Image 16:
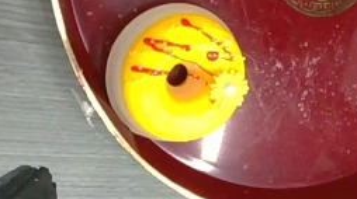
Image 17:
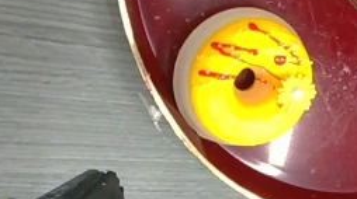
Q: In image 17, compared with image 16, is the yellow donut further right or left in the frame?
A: Right.
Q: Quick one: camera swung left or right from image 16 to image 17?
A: Left.
